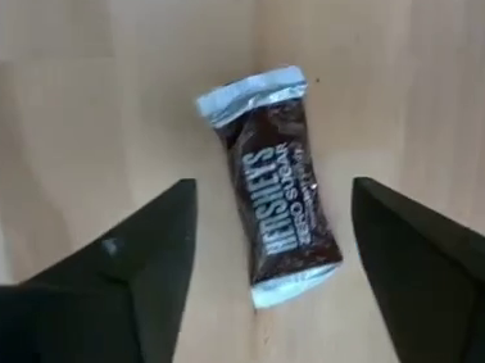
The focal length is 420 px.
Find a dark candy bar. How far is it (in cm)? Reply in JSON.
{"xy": [280, 227], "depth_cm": 12.4}
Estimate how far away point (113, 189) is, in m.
0.14
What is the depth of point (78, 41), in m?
0.12
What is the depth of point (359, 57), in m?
0.13
